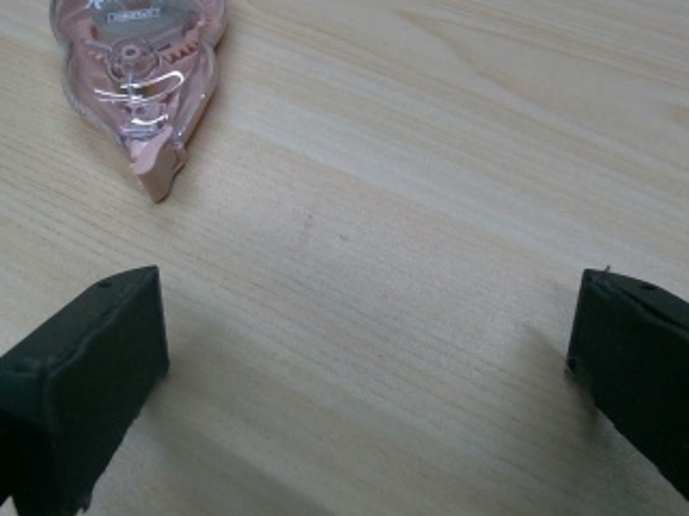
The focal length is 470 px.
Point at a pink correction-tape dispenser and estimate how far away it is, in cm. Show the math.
Location: (138, 41)
Edges: (69, 101), (207, 101)
Size in the image = 207 - 69 = 138 px
Physical size: about 3.7 cm
Depth = focal length * physical size / size in the image = 470 * 3.7 / 138 = 12.6 cm
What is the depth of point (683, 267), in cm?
11.0
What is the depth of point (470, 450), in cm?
9.1
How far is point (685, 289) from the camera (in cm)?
10.8
